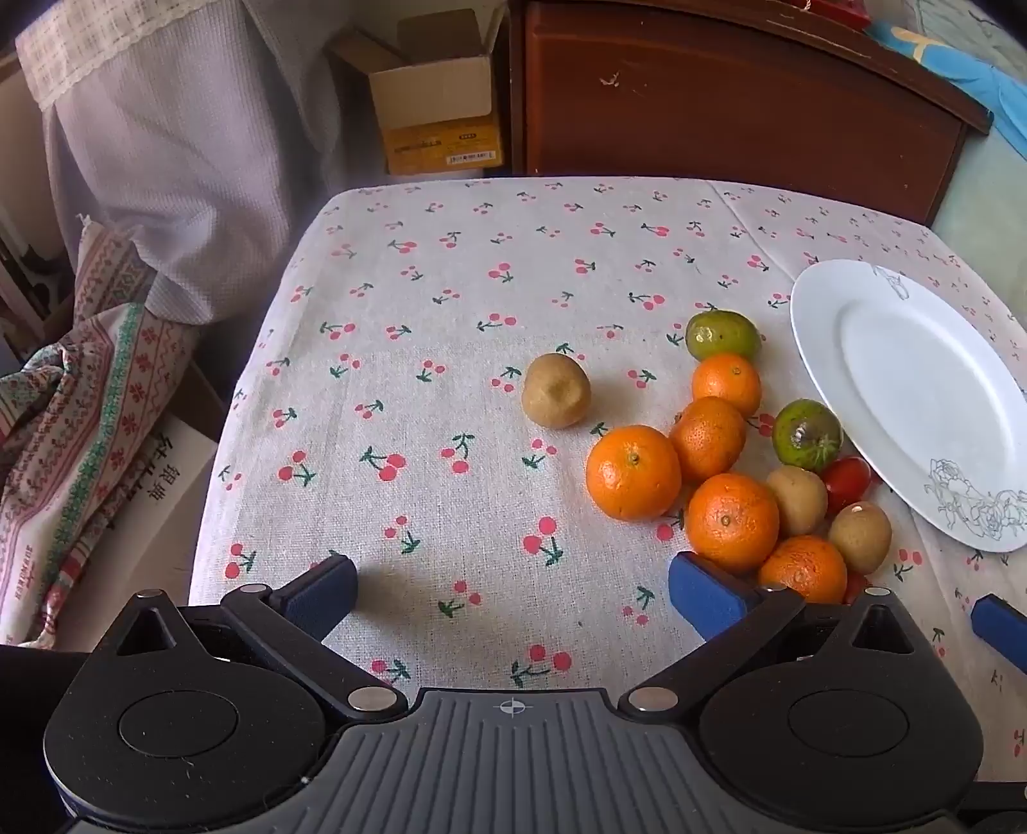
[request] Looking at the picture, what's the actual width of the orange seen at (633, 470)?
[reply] 3.2 centimetres
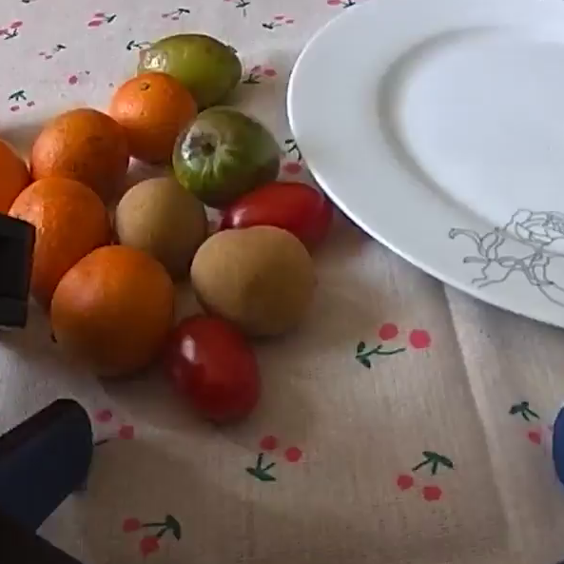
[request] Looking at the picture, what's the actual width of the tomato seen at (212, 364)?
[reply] 2.6 centimetres
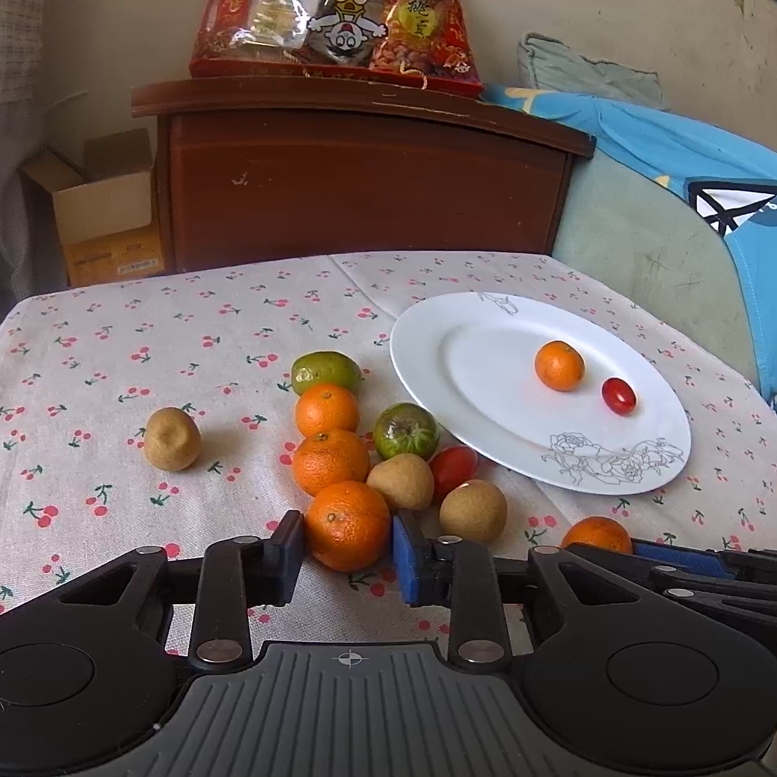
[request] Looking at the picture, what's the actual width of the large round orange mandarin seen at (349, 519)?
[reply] 2.9 centimetres
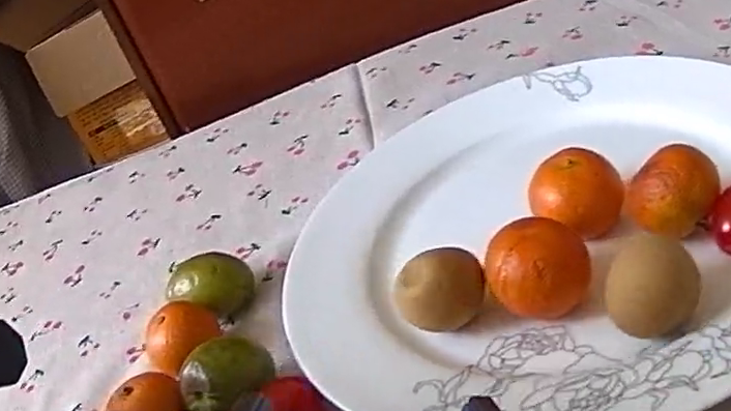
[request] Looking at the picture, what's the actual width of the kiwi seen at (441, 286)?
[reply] 2.9 centimetres
